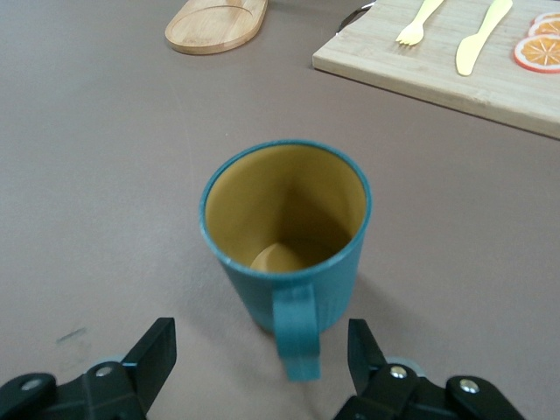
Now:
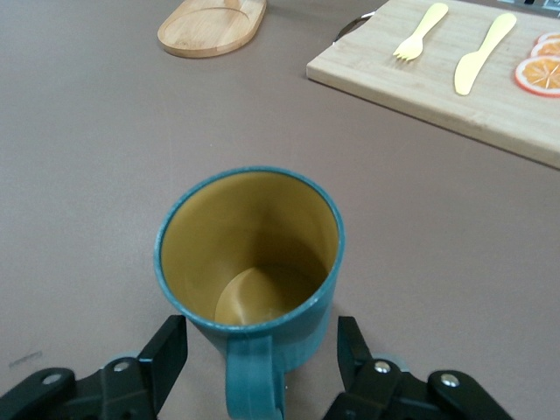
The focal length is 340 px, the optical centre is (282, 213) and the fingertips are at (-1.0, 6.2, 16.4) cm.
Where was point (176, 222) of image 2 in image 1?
[215, 191]
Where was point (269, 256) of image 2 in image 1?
[292, 231]
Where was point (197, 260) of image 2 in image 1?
[231, 230]
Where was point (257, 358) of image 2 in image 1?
[301, 303]
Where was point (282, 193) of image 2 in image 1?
[309, 165]
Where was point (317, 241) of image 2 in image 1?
[341, 210]
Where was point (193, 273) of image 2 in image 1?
[229, 242]
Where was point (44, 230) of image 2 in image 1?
[73, 220]
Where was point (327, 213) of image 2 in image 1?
[354, 179]
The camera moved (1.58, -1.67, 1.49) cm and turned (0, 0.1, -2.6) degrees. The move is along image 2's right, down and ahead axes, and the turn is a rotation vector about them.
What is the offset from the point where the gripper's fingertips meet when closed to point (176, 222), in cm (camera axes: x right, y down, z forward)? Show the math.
Same point in image 1: (215, 191)
Lens distortion: small
Corrected for the turn = (215, 191) rotated by (0, -0.1, 2.6) degrees = (215, 188)
Parallax in x = 215 − 176 = 39 px
Pixels from centre = 215 − 282 = -67 px
Depth = (focal length × move right − pixels from centre × move ahead) / parallax = (340 × 1.58 − (-67) × 1.49) / 39 = (537.2 − (-99.83)) / 39 = 637.03 / 39 = 16.3 cm
Right of the camera = (x − centre x) × depth / focal length = (176 − 282) × 16.3 / 340 = -5.1 cm
Down from the camera = (y − centre y) × depth / focal length = (222 − 213) × 16.3 / 340 = 0.4 cm
From the fingertips = (right, down, depth) − fingertips = (-5.1, 0.4, 16.3) − (-1.0, 6.2, 16.4) = (-4.1, -5.8, -0.1) cm
Between the fingers? no
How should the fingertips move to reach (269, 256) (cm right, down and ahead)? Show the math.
Same point in image 1: (292, 231)
Lens distortion: small
Corrected for the turn = (292, 231) rotated by (0, -0.1, 2.6) degrees = (291, 231)
Parallax in y = 231 − 256 = -25 px
Pixels from centre = 231 − 213 = 18 px
Depth = (focal length × move down − pixels from centre × move ahead) / parallax = (340 × (-1.67) − 18 × 1.49) / (-25) = (-567.8 − 26.82) / (-25) = -594.62 / (-25) = 23.8 cm
Right of the camera = (x − centre x) × depth / focal length = (269 − 282) × 23.8 / 340 = -0.9 cm
Down from the camera = (y − centre y) × depth / focal length = (256 − 213) × 23.8 / 340 = 3.0 cm
From the fingertips = (right, down, depth) − fingertips = (-0.9, 3.0, 23.8) − (-1.0, 6.2, 16.4) = (0.1, -3.2, 7.4) cm
Between the fingers? no
